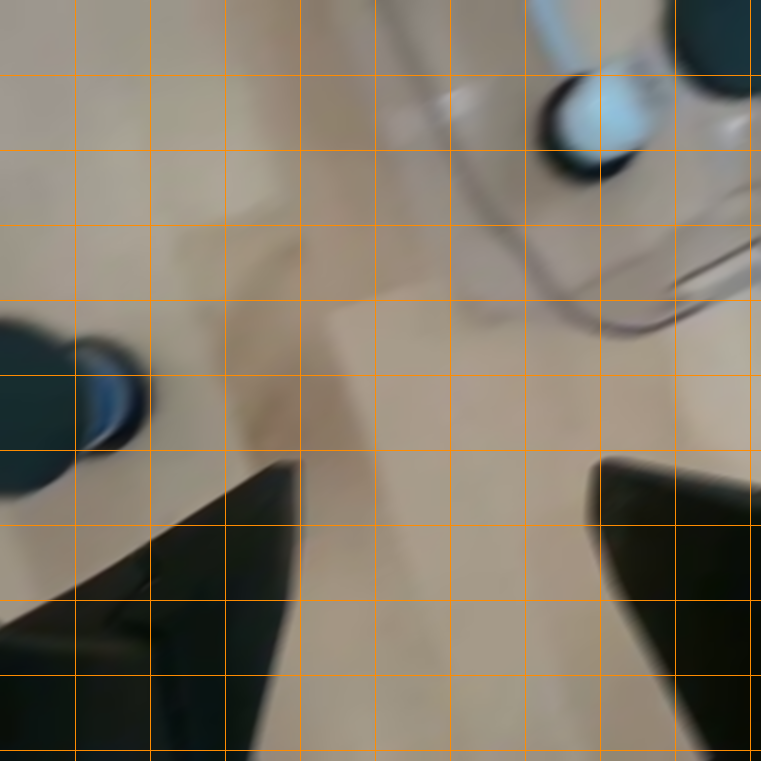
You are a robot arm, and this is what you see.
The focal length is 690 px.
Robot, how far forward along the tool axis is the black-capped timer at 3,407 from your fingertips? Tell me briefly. Something like 2.4 inches.
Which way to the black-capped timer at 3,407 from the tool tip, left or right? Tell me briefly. From what I can see, left.
